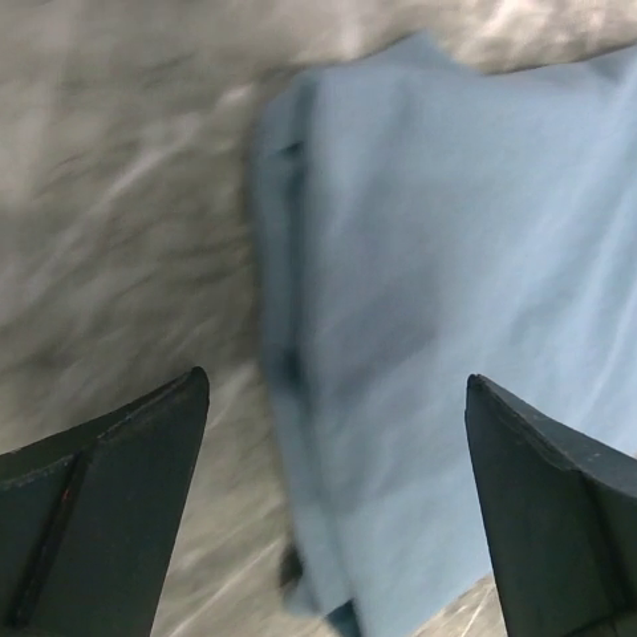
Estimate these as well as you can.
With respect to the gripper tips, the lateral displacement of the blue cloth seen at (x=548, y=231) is 0.073 metres to the right.
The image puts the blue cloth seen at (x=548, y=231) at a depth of 0.180 metres.
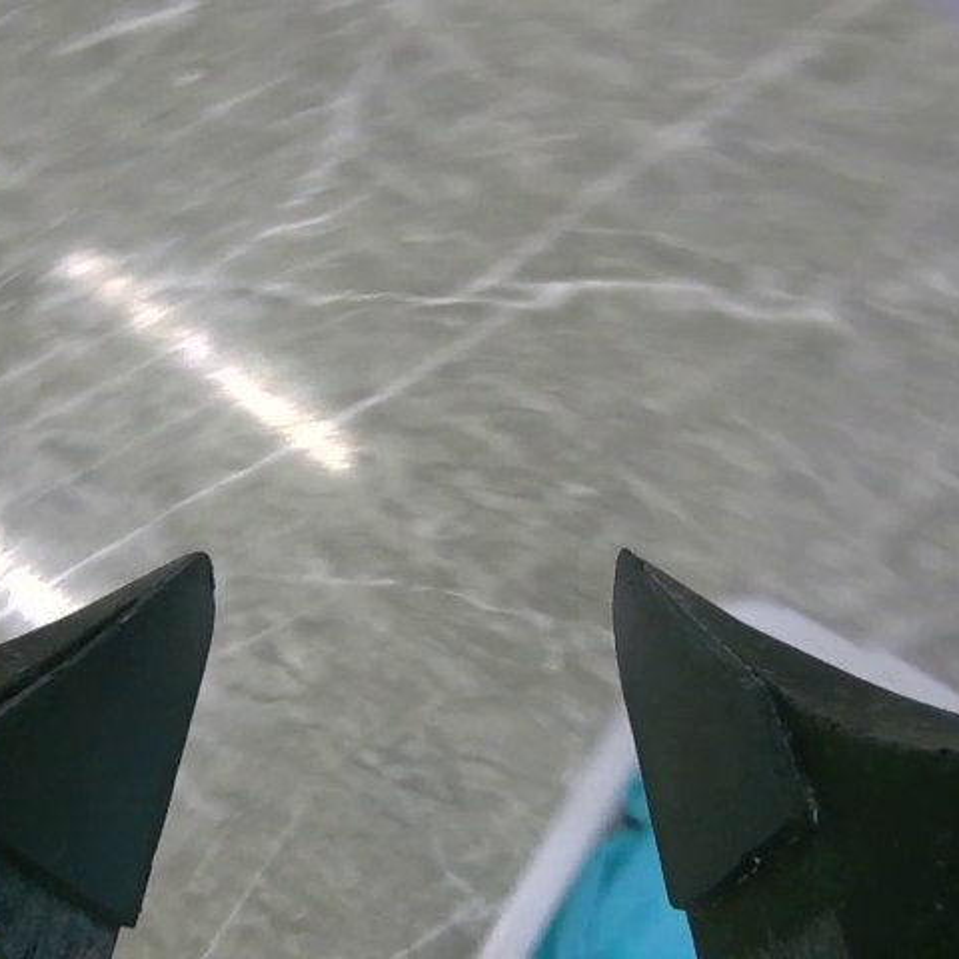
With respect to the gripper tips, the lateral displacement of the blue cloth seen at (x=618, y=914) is 0.082 metres to the right.
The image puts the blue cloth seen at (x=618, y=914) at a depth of 0.330 metres.
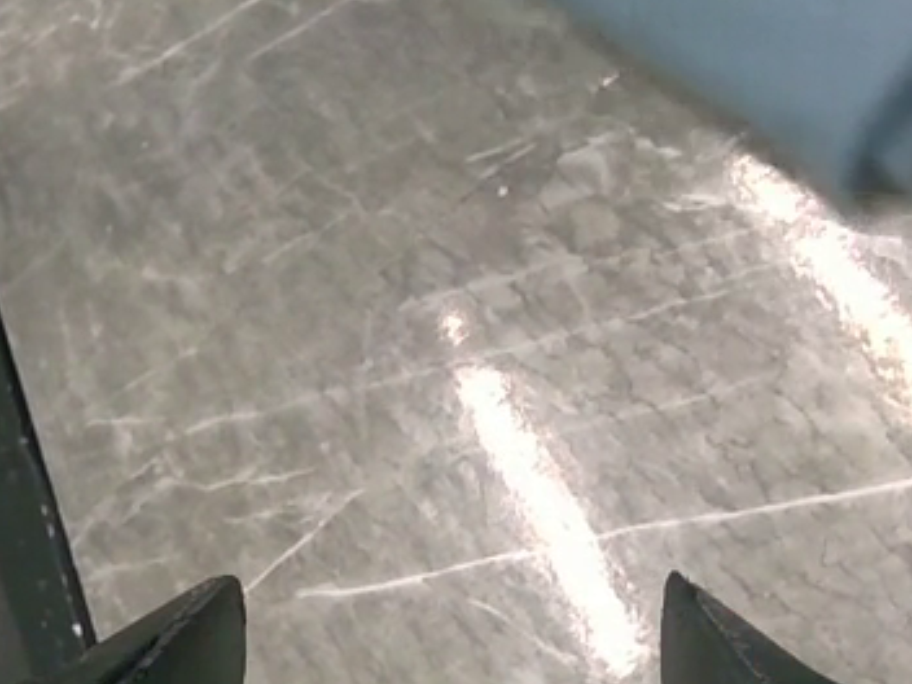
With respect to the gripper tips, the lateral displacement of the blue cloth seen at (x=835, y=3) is 0.112 metres to the right.
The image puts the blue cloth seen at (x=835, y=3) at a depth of 0.313 metres.
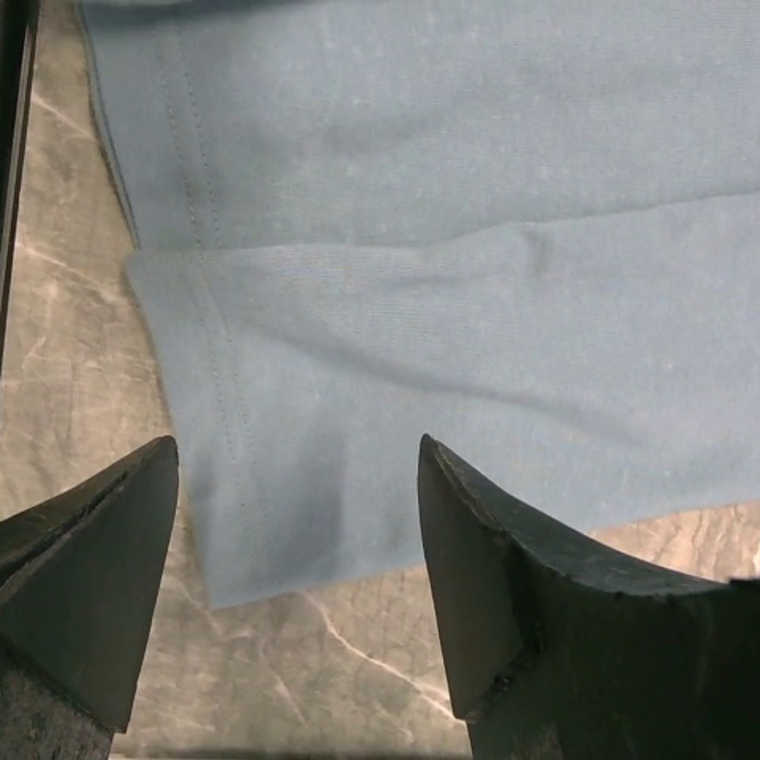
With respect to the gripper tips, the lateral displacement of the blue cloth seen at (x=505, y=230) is 0.064 metres to the right.
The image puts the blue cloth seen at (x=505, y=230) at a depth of 0.193 metres.
